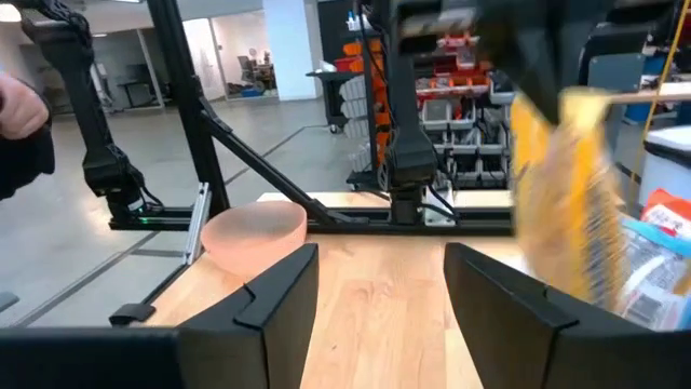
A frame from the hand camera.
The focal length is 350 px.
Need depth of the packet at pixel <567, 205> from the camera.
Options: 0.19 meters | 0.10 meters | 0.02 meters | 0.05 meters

0.19 meters

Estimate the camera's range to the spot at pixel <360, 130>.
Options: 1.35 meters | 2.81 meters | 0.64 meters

2.81 meters

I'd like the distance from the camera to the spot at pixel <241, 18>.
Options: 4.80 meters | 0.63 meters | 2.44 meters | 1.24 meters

4.80 meters

